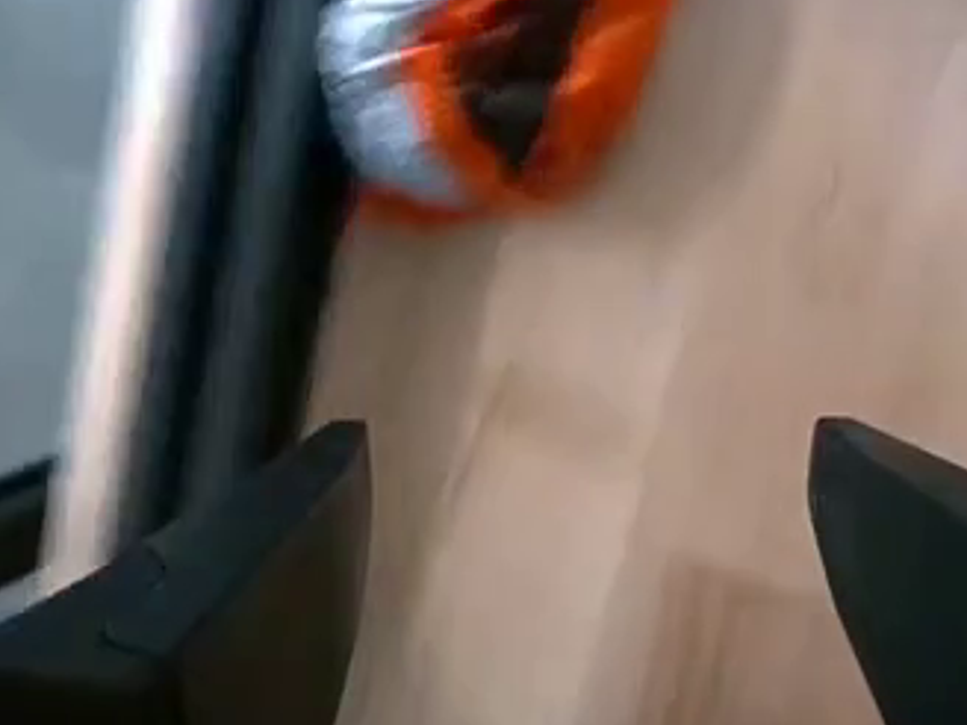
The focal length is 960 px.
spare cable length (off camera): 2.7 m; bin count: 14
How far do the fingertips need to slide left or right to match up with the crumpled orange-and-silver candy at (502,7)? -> About 1.2 centimetres to the left, I think.
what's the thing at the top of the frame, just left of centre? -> It's a shiny orange and silver wrapped item with a dark patch on it.
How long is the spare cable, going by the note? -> The spare cable is 2.7 m long.
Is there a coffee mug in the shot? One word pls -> No
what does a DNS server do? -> It translates domain names into IP addresses.
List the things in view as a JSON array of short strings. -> ["shiny orange and silver wrapped item", "light wooden surface", "two dark gripper fingers", "black and pale edge strips", "grey area"]
